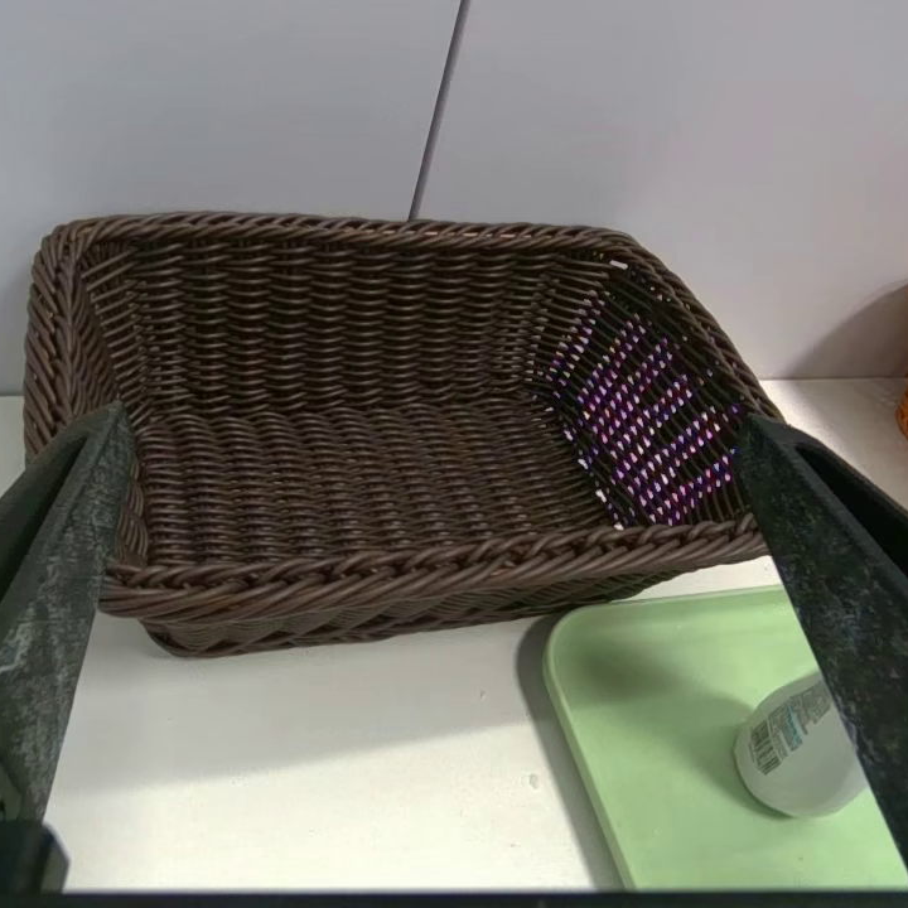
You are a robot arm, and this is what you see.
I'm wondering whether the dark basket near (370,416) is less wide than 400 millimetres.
Yep.

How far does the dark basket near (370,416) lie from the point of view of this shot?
17.1 inches.

